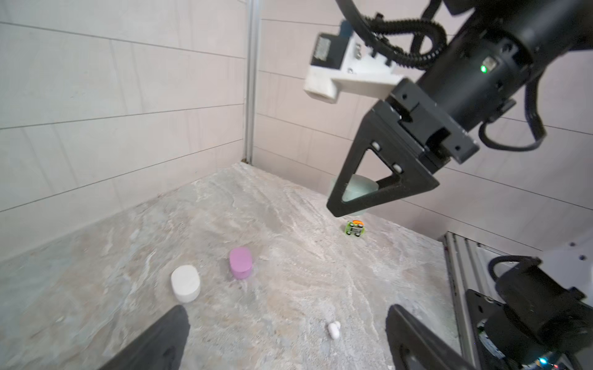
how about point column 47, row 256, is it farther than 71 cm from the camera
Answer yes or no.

no

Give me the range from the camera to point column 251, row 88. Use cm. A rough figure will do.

about 75 cm

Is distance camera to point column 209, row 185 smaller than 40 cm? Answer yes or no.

no

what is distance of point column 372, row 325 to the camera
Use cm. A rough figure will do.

about 34 cm

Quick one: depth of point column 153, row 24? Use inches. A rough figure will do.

about 18 in

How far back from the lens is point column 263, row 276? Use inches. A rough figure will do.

about 15 in

